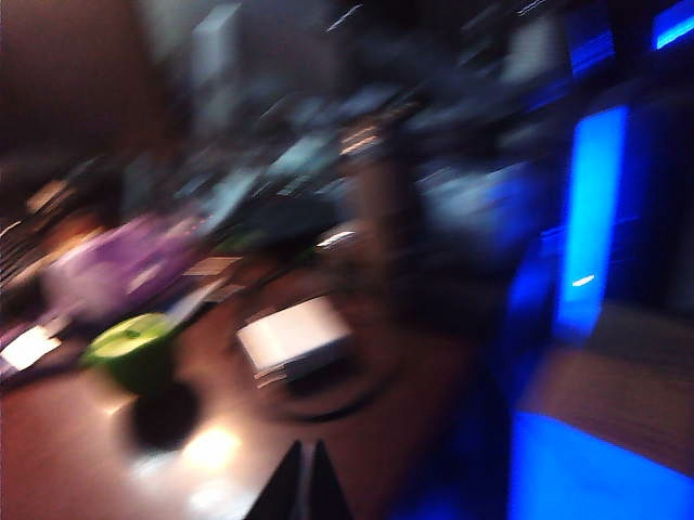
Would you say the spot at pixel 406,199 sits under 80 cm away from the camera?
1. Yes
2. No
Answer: 1
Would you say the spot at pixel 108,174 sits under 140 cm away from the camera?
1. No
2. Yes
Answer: 2
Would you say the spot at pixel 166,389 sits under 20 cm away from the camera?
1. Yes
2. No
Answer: 2
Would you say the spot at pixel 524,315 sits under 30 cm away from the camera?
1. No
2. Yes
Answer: 1
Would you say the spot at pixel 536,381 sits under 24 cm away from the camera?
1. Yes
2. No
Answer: 2
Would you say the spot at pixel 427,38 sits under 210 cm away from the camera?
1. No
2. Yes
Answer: 2
